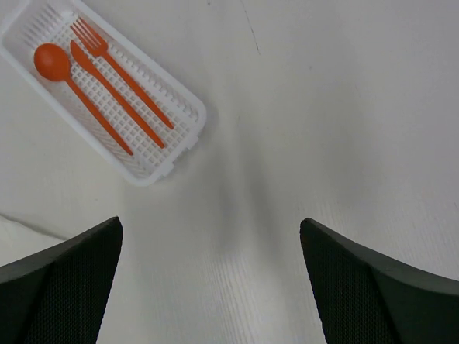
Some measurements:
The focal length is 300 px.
**gripper has to go left to reach the fork at (91, 39)? Return JSON.**
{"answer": true}

**how far to the small tray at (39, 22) from the fingertips
Measure in centimetres. Return JSON.**
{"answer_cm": 37.9}

**Is the orange spoon at (51, 61) still farther away than 20 cm along the line the tool tip is pointing? Return JSON.**
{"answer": true}

